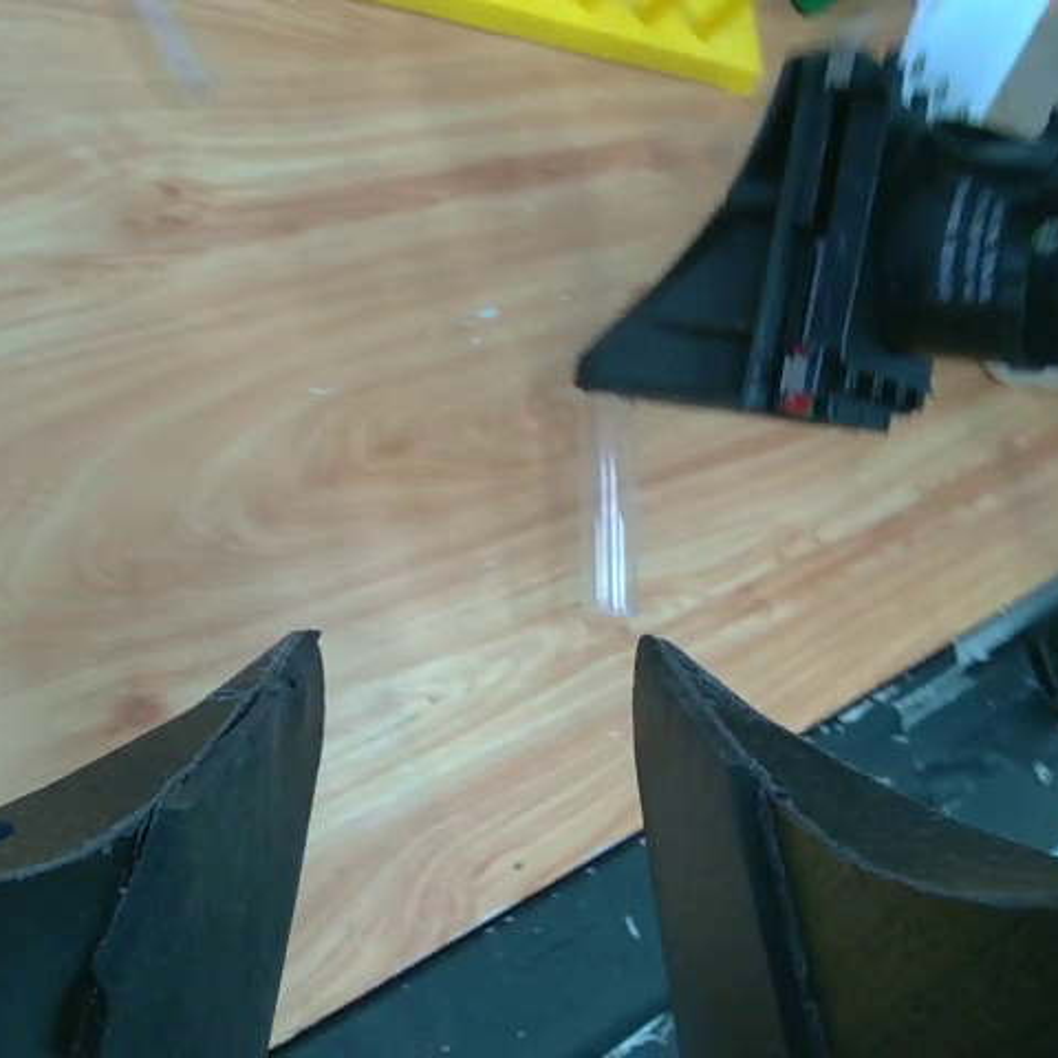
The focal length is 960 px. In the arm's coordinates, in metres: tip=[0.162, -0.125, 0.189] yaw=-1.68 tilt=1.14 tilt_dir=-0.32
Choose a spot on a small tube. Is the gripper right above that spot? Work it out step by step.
Small tube: pixel (613, 439)
Where the gripper would land: (243, 692)
Error right in the picture ≈ 0.146 m
Error up in the picture ≈ 0.108 m
Picture right, in the arm's axes = (cos(yaw), sin(yaw)) = (cos(-1.68), sin(-1.68)) = (-0.109, -0.994)
Picture up, in the arm's axes = (-sin(yaw), cos(yaw)) = (0.994, -0.109)
Move = error right × picture right + error up × picture up = 0.146 × (-0.109, -0.994) + 0.108 × (0.994, -0.109) = (0.091, -0.157) m
Target = tip + move = (0.162, -0.125) + (0.091, -0.157) = (0.253, -0.282) m
Distance to move = √(0.091² + (-0.157)²) = 0.181 m
Lined up (within 0.02 m)? 0.181 ≥ 0.02, so no
